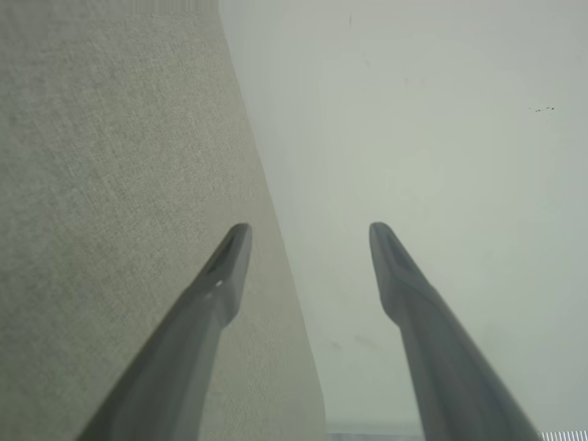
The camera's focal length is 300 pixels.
camera range to the spot at pixel <222, 169> - 11.3 in
measured distance the spot at pixel <469, 75> to the spot at pixel <222, 169> - 19.4 in
farther one between the spot at pixel <469, 75> and the spot at pixel <310, 253> - the spot at pixel <310, 253>
the spot at pixel <368, 395> depth from viewpoint - 40.5 in
the spot at pixel <310, 253> to the spot at pixel <401, 153> straight line - 12.9 in
measured distance the spot at pixel <368, 395> to the spot at pixel <116, 177> - 44.1 in
the spot at pixel <116, 177> vs the spot at pixel <572, 201> closest - the spot at pixel <116, 177>
lens-to-spot at pixel <401, 153> distance - 23.6 in
